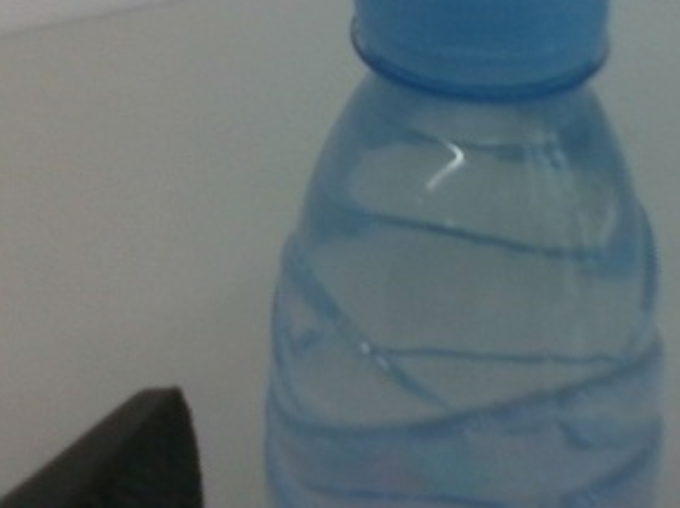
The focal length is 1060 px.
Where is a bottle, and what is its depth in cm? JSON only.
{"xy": [464, 424], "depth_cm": 28.4}
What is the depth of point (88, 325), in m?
0.31
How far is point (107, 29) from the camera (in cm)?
45.8
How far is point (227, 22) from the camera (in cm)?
46.7
